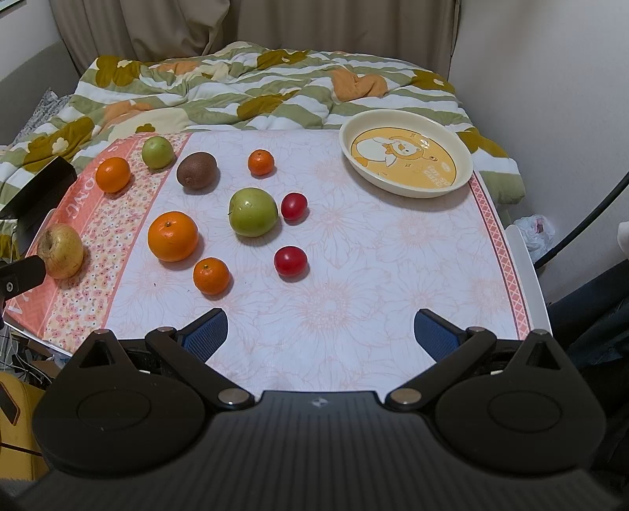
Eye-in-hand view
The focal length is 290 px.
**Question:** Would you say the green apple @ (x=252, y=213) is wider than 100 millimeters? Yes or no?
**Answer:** No

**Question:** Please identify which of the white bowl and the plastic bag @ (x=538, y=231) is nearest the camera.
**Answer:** The white bowl sits closer.

